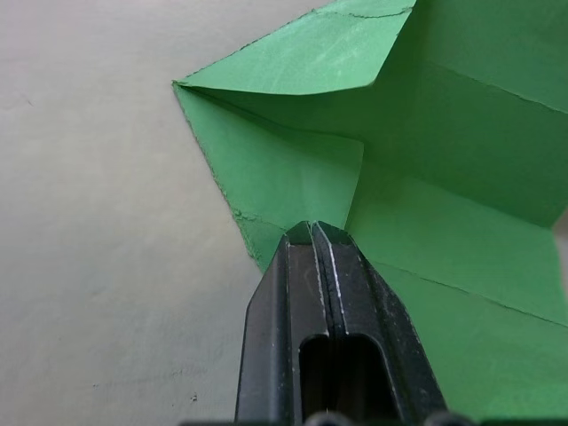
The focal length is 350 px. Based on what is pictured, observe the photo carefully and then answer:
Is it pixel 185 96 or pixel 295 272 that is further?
pixel 185 96

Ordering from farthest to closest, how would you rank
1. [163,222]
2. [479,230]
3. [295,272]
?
[479,230] → [163,222] → [295,272]

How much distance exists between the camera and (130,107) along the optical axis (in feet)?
0.344

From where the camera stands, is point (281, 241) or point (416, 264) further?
point (416, 264)

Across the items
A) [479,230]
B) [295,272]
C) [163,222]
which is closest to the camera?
[295,272]

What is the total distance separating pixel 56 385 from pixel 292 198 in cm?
7.4

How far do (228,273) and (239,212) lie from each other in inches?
0.68

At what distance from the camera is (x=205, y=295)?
91mm

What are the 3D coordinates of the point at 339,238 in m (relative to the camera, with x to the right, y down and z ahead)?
(0.012, 0.006, 0.079)

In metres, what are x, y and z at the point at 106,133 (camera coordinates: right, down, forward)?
(-0.051, -0.023, 0.100)

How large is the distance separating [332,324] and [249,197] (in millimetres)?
51

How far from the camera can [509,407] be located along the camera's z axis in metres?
0.098

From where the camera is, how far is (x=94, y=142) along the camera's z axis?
9.8 cm

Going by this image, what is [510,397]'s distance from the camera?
10.0 centimetres

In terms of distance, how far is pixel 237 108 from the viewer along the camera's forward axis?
0.370 feet

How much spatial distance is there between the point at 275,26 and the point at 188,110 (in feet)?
0.164

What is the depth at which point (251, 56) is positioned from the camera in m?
0.116

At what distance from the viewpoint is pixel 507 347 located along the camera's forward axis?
10.8 centimetres

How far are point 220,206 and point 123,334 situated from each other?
4.1 centimetres

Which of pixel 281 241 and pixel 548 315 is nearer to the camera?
pixel 281 241

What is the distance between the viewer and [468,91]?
4.61 inches

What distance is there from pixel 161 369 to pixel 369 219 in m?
0.074

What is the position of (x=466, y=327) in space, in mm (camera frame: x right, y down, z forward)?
(57, 36, 108)
